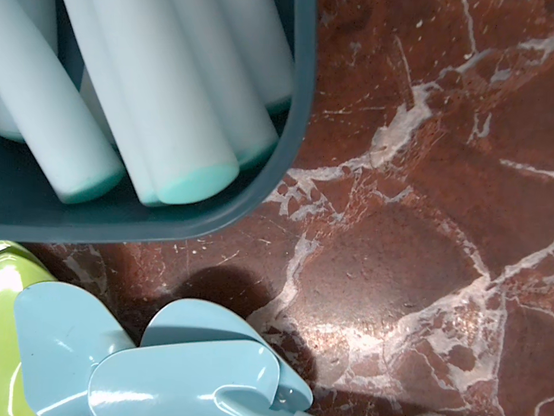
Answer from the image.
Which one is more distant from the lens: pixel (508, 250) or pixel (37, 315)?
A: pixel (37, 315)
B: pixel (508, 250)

A

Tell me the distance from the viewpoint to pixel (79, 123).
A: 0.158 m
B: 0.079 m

A

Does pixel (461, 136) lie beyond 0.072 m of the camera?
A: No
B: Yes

B

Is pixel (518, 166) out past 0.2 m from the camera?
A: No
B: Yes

A

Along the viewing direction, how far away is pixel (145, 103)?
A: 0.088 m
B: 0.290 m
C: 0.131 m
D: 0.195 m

C

